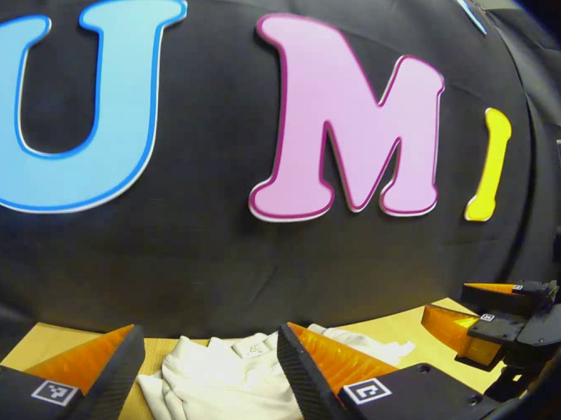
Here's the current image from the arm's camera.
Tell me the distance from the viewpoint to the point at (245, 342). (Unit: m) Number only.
0.456
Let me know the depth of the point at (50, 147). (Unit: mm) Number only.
210
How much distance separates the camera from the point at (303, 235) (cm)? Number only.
36.6
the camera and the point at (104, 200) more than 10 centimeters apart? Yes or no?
Yes.
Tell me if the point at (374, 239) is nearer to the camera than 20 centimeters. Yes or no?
No.
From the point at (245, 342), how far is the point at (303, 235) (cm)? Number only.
28.1
